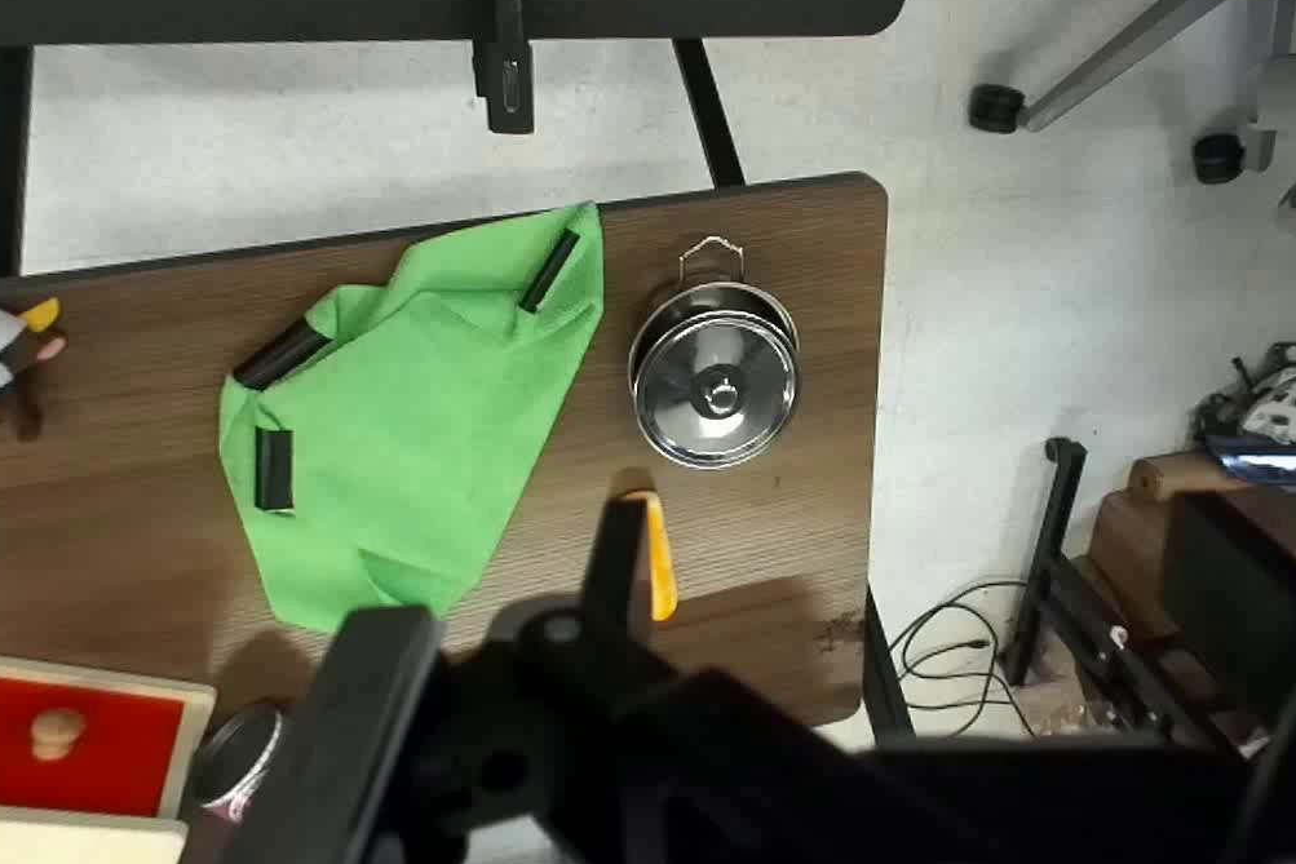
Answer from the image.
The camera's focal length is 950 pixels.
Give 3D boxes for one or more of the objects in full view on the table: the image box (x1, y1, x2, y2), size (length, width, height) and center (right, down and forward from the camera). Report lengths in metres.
1. silver metal pot: [628, 236, 800, 469]; [0.105, 0.092, 0.053]; [0.034, -0.040, 0.520] m
2. green cloth: [220, 204, 603, 632]; [0.291, 0.155, 0.022]; [-0.136, -0.006, 0.529] m

